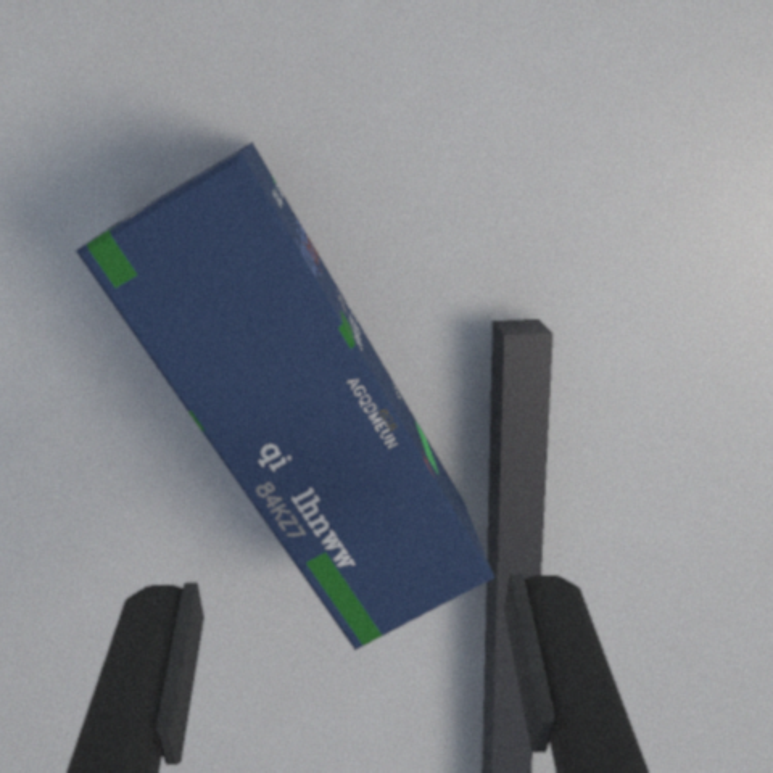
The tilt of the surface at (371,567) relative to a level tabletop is 0°.
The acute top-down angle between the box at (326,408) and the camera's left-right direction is 61°.
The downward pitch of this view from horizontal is 70°.
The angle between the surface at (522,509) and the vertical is 90°.
